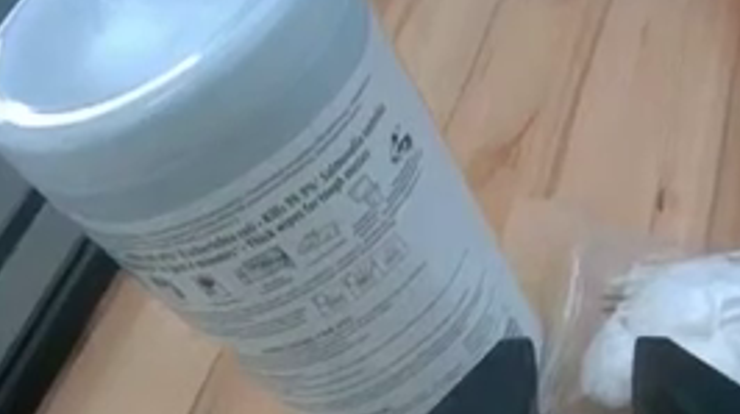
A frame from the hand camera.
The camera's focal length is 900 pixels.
Operator: So is the spot at [596, 251] further from the camera than 20 in, would you say?
Robot: no
Operator: How far into the scene is the spot at [73, 334], counting from the camera?
Robot: The distance from the camera to the spot at [73, 334] is 19.9 in.
Operator: Estimate the true distance between the spot at [413, 170] and the spot at [73, 334].
Robot: The Euclidean distance from the spot at [413, 170] to the spot at [73, 334] measures 11.8 in.
Operator: Can you tell how far the spot at [532, 40] is from the camera?
Robot: The photo places the spot at [532, 40] at a depth of 20.0 in.
Operator: From the camera, how far is the spot at [649, 95]?
Robot: Measured from the camera, the spot at [649, 95] is 17.5 in away.
